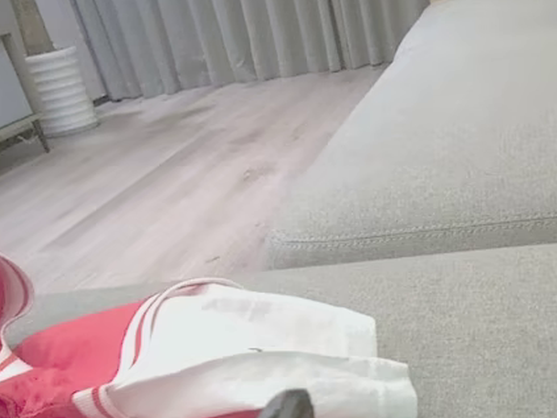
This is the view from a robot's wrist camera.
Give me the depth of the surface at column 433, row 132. about 78.2 centimeters
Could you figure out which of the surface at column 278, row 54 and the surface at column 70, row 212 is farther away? the surface at column 278, row 54
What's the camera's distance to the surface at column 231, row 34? about 402.6 centimeters
